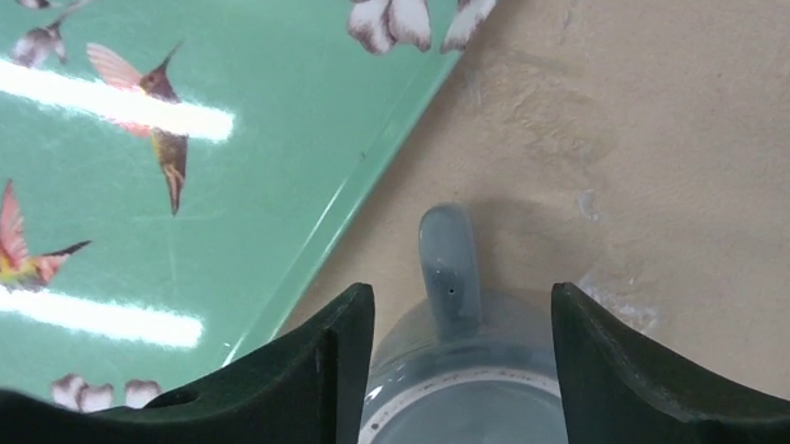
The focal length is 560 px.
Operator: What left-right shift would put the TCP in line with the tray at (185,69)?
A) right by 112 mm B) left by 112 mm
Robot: B)
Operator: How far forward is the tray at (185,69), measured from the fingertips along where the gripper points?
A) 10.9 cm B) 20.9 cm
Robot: A)
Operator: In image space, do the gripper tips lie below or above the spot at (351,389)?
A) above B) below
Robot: A)
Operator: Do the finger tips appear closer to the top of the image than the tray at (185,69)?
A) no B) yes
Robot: A)
